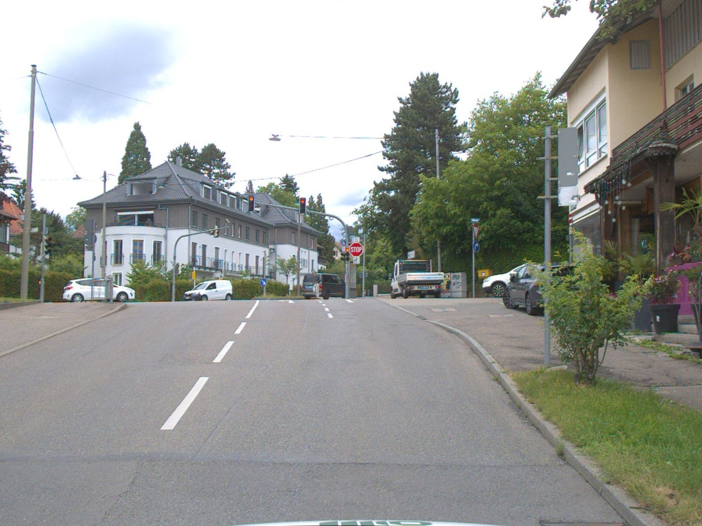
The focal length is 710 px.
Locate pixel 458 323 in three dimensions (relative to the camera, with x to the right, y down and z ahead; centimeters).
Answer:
(281, 150, 1856)

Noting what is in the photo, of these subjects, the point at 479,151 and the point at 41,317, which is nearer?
the point at 41,317

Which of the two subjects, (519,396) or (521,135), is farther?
(521,135)

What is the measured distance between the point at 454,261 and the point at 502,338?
28400 mm

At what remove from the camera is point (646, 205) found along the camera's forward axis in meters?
19.3

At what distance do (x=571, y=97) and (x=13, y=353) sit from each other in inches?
758

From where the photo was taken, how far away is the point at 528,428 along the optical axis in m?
6.82

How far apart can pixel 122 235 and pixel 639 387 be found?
65814 mm

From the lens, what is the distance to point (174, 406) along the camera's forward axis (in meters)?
7.88

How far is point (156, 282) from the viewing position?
59.4 meters

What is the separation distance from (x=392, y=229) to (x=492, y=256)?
17.7 metres

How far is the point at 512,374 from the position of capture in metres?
9.66

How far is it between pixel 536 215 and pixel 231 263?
48341mm

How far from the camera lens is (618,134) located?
2003 cm

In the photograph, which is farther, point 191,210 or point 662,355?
point 191,210

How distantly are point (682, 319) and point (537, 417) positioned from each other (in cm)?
873

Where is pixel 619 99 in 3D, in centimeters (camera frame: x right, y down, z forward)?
(756, -440, 2007)

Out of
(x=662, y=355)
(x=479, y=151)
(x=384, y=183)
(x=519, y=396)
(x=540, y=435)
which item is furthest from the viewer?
(x=384, y=183)

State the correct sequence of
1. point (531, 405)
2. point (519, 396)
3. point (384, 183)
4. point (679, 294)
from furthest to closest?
point (384, 183) → point (679, 294) → point (519, 396) → point (531, 405)

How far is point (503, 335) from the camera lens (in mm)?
14845

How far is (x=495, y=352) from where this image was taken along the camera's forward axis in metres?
12.1

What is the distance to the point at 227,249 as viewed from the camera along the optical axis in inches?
3088

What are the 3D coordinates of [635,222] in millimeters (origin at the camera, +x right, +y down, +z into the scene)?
(7933, -1098, 19925)
